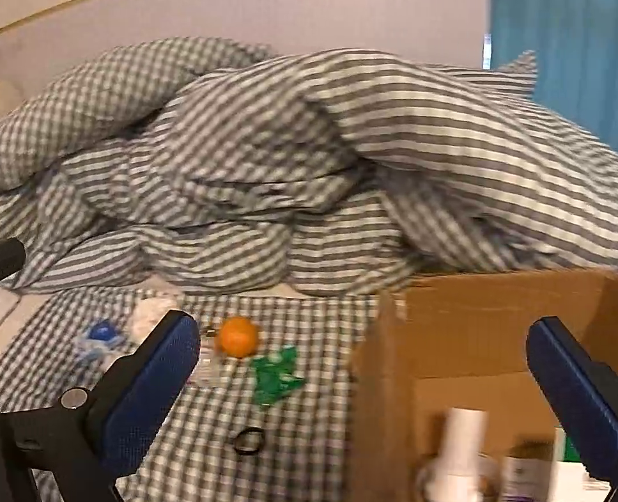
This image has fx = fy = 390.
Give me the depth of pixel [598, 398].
2.6 inches

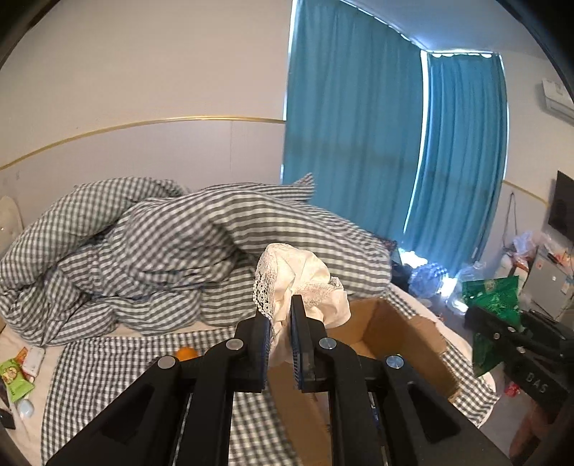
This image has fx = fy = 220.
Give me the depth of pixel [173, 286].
19.0 inches

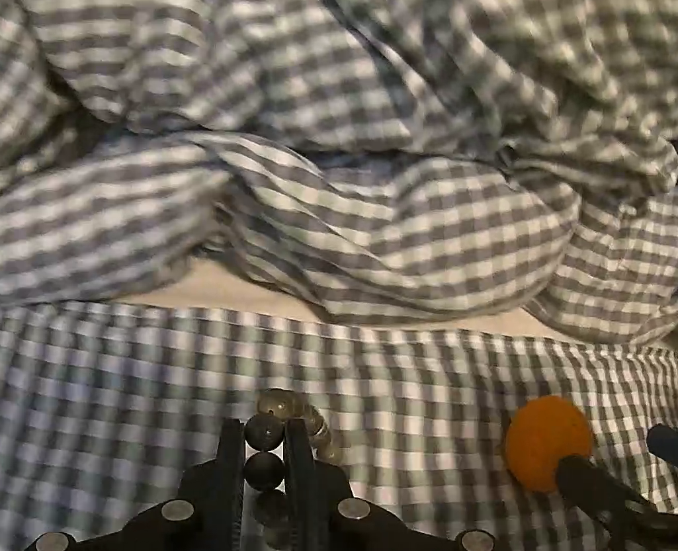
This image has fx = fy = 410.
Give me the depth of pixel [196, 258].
10.7 inches

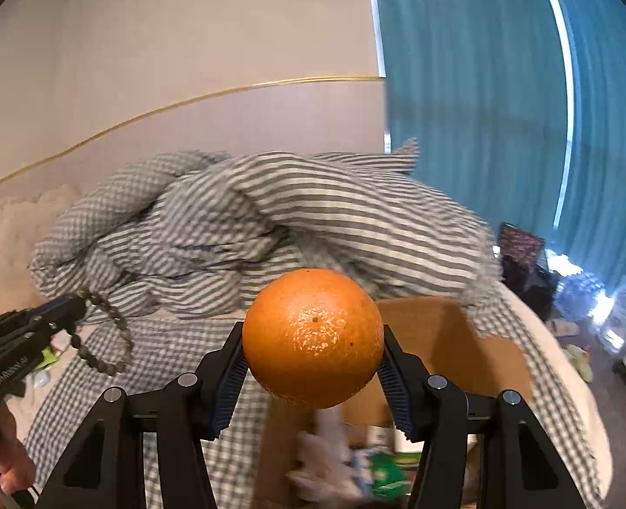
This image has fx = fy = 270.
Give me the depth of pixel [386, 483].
7.9 inches

